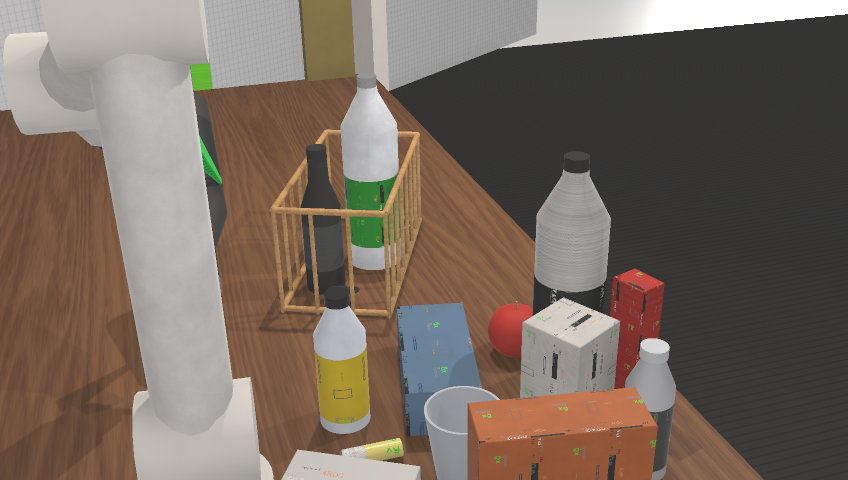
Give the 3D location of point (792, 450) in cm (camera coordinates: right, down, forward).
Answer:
(88.3, 50.5, 215.3)

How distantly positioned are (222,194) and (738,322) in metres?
1.936

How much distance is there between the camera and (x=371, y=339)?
127.4cm

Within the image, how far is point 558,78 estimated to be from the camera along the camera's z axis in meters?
5.036

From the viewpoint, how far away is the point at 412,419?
106.7 centimetres

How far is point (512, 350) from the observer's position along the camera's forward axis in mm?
1195

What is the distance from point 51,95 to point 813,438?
194.7 cm

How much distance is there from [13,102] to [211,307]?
0.310 metres

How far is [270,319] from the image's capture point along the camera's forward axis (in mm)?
1328

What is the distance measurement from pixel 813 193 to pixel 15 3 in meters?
3.039

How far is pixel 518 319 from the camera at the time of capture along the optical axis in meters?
1.190

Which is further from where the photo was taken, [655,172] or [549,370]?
[655,172]

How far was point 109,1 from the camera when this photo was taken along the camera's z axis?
685 mm

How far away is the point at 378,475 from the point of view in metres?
0.897

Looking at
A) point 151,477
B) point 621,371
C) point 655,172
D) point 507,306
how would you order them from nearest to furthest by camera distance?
point 151,477 → point 621,371 → point 507,306 → point 655,172

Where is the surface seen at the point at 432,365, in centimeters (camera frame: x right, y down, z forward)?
(1.0, 15.4, 110.0)

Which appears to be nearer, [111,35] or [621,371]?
[111,35]
